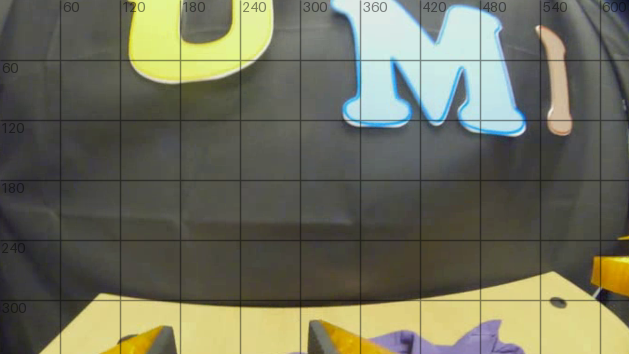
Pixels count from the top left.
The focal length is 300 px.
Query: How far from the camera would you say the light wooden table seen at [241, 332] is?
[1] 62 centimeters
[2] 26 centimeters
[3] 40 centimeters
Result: [3]
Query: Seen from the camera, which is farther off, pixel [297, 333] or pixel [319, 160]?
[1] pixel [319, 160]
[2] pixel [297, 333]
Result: [1]
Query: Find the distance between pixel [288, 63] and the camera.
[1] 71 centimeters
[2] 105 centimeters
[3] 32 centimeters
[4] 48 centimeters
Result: [4]
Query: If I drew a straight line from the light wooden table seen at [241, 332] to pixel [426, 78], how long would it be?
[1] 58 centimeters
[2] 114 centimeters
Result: [1]
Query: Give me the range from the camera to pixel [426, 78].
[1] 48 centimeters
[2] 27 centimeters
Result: [1]
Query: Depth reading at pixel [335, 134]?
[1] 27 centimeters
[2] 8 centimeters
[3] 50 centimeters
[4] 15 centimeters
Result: [3]
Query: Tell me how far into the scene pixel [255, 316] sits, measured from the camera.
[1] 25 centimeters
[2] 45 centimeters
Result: [2]
